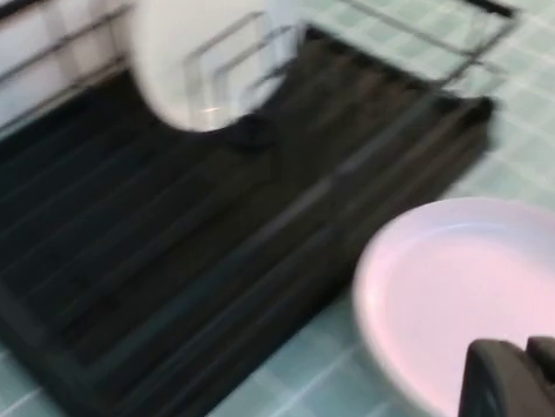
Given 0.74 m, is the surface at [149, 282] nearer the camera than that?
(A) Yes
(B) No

A

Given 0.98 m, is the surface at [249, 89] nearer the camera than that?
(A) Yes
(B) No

A

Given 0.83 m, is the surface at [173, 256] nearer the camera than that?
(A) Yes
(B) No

A

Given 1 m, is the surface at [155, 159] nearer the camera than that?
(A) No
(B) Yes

B

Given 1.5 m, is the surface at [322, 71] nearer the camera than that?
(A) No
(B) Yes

B

